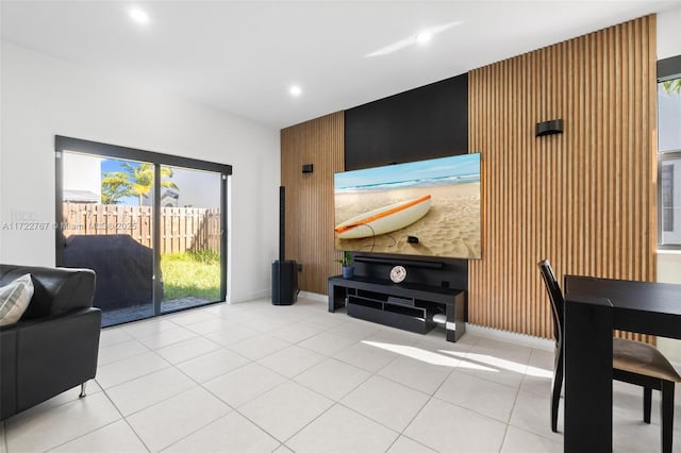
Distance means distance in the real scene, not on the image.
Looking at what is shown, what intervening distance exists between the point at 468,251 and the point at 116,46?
437cm

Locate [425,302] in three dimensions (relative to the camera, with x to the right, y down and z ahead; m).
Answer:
(1.06, 0.96, 3.69)

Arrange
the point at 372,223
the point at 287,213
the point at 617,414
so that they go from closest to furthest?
the point at 617,414
the point at 372,223
the point at 287,213

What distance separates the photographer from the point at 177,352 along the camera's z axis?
2.95 m

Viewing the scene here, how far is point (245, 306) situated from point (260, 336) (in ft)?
4.58

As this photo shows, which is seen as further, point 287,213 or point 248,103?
point 287,213

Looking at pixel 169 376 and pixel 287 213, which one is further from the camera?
pixel 287 213

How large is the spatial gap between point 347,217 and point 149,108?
308 centimetres

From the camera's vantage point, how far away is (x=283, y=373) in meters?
2.54

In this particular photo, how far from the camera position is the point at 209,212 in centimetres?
476

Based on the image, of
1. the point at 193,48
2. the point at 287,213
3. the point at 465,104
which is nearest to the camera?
the point at 193,48

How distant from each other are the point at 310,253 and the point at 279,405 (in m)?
3.17

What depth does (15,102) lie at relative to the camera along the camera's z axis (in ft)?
9.57

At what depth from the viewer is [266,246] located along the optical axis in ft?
17.7

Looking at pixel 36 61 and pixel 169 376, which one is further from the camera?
pixel 36 61

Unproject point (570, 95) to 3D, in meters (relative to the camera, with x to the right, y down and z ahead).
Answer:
(2.28, -1.30, 2.90)

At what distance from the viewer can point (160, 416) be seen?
6.43 feet

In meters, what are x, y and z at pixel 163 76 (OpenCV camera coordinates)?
(-2.16, -1.84, 3.58)

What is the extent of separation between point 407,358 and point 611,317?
1.78m

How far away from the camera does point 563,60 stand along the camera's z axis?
2938mm

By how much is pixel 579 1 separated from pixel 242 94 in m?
3.75

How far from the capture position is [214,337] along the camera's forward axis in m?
3.34

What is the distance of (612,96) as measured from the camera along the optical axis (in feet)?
8.89
